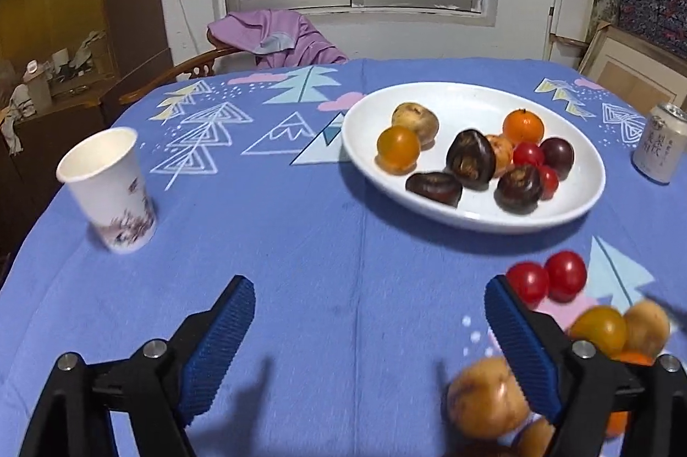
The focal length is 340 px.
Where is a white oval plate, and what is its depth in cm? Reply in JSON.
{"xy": [463, 106], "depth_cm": 39.6}
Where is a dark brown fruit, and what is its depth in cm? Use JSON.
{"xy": [470, 156], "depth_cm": 26.7}
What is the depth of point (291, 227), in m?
0.257
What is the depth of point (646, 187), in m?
0.303
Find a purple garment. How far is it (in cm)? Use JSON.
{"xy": [280, 39], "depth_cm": 96.4}
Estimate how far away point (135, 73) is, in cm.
89.5
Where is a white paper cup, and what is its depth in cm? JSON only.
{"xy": [100, 171], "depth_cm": 17.7}
